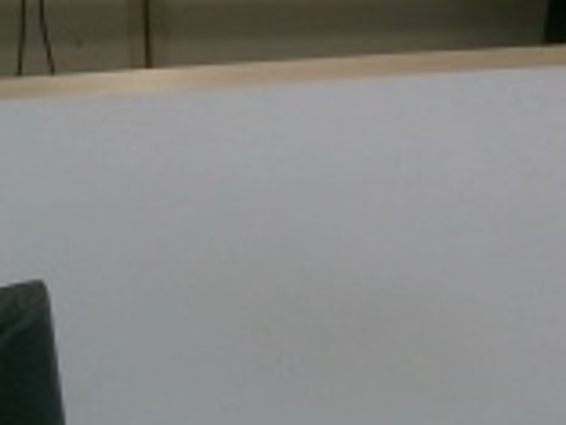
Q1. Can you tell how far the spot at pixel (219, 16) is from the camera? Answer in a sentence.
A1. The spot at pixel (219, 16) sits 1609 mm from the camera.

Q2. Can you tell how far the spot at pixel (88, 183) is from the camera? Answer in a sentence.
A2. The spot at pixel (88, 183) sits 353 mm from the camera.

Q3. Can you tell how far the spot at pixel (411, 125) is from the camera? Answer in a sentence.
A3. The spot at pixel (411, 125) sits 429 mm from the camera.

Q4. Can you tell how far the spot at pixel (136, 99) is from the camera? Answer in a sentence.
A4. The spot at pixel (136, 99) sits 432 mm from the camera.

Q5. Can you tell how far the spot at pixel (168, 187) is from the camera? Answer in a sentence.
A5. The spot at pixel (168, 187) sits 355 mm from the camera.

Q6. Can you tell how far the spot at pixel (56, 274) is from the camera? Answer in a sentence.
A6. The spot at pixel (56, 274) sits 294 mm from the camera.

